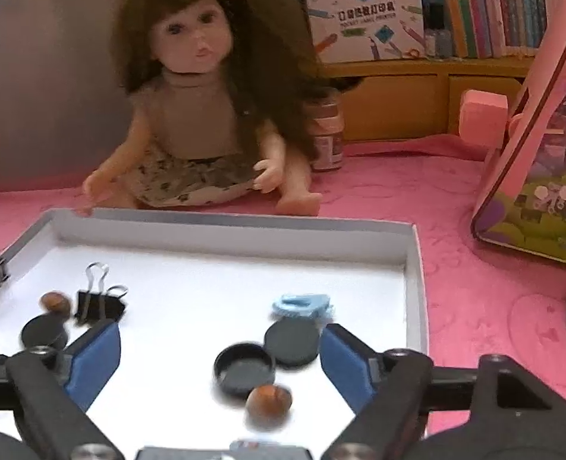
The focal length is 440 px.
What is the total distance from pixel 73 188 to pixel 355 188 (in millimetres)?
305

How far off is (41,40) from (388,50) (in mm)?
377

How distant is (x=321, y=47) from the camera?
0.42m

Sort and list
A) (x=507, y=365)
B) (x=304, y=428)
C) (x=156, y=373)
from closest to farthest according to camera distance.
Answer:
1. (x=507, y=365)
2. (x=304, y=428)
3. (x=156, y=373)

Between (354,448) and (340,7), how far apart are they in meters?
0.42

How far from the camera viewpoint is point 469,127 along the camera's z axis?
0.31 metres

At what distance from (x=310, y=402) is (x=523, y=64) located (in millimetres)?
419

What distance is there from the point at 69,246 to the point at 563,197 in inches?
15.46

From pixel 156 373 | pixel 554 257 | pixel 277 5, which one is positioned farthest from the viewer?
pixel 277 5

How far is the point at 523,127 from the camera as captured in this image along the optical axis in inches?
10.41

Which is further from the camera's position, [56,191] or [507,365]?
[56,191]

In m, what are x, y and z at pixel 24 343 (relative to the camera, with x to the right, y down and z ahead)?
(-0.167, 0.076, 0.249)

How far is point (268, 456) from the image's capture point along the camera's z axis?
0.06 m

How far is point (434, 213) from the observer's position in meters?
0.36

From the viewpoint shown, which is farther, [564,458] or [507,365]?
[507,365]

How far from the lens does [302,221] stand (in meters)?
0.31

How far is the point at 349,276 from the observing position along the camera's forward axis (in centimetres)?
30.1

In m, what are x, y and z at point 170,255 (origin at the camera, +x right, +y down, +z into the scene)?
(-0.086, 0.020, 0.334)

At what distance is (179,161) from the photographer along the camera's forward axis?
1.329ft

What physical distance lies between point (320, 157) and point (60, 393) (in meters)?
0.36

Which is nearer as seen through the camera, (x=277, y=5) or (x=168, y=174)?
(x=277, y=5)

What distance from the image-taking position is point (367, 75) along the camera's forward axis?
42.3 centimetres

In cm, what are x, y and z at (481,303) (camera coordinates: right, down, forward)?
(13.2, 4.8, 26.9)
